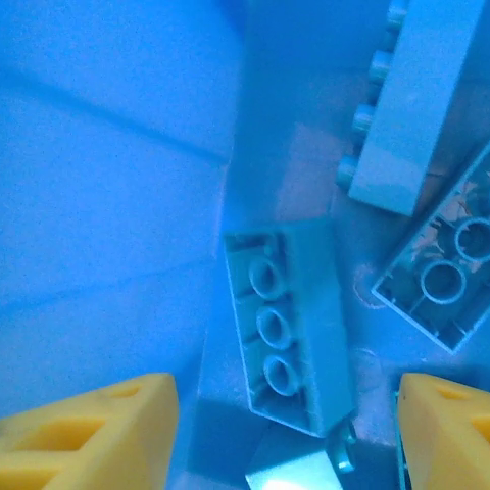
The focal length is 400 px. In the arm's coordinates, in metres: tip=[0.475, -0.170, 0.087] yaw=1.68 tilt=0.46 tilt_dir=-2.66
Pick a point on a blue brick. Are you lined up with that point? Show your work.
Blue brick: at (284, 285)
Going straight down, the gripper lands at: (305, 357)
Offset right in the image: about -0.006 m
Offset up in the image: about 0.022 m
Image right, in the arm's axes = (cos(yaw), sin(yaw)) = (cos(1.68), sin(1.68)) = (-0.109, 0.994)
Image up, in the arm's axes = (-sin(yaw), cos(yaw)) = (-0.994, -0.109)
Move = offset right * image right + offset up * image up = -0.006 * (-0.109, 0.994) + 0.022 * (-0.994, -0.109) = (-0.021, -0.008) m
Goal = tip + move = (0.475, -0.170) + (-0.021, -0.008) = (0.454, -0.178) m
Length of the move = sqrt((-0.021)^2 + (-0.008)^2) = 0.022 m
Lined up (within 0.02 m)? 0.022 >= 0.02, so no
